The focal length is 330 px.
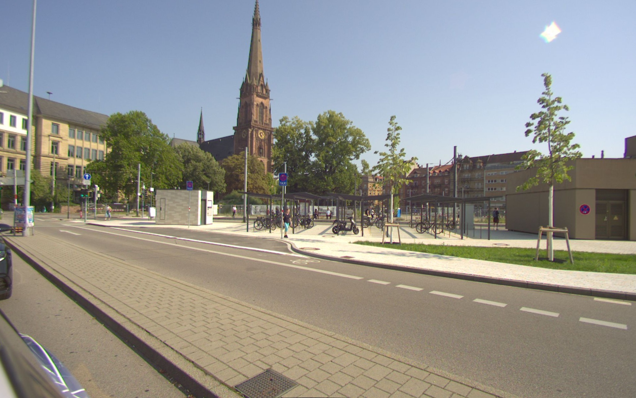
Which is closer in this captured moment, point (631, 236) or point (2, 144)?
point (631, 236)

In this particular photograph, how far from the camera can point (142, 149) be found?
7095 cm

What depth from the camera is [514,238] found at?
2020cm

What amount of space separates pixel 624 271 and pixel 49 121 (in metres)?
90.3

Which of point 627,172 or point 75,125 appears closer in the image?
point 627,172

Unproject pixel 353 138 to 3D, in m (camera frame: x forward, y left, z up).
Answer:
(62.33, -7.66, 10.83)

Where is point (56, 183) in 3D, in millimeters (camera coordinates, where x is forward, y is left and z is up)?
(70893, 55123, 2997)

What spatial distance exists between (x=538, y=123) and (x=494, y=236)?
12.7m

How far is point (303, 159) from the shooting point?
69.6m

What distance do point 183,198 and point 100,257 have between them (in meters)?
18.9

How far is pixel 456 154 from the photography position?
28830mm

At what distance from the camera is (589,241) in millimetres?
17856

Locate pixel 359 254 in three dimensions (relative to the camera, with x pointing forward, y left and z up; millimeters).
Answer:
(10764, -1523, -1807)

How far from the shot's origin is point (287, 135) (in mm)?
68964

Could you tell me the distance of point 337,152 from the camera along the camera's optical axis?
63.2 meters

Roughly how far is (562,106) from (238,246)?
12193mm

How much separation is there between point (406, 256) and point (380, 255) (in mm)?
917

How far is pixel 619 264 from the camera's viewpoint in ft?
34.1

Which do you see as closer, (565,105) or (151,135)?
(565,105)

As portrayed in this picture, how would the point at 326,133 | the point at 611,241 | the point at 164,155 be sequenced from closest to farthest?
the point at 611,241 → the point at 326,133 → the point at 164,155

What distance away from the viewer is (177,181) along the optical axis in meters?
75.8

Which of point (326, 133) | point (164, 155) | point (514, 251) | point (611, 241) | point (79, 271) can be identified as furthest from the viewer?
point (164, 155)

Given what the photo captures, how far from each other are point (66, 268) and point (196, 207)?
65.1ft
